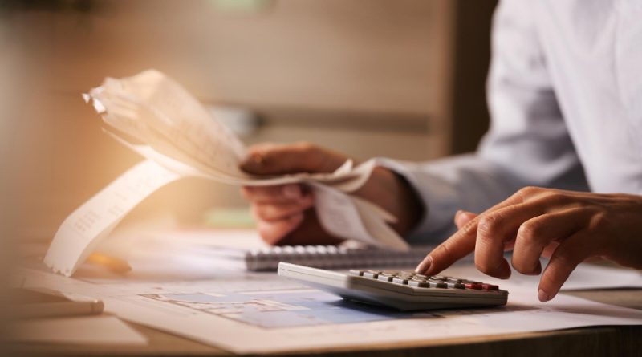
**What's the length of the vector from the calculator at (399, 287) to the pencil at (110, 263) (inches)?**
About 11.1 inches, straight-line.

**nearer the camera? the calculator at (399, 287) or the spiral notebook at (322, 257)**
The calculator is in front.

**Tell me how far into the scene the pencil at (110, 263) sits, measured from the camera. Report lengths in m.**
0.920 metres or so.

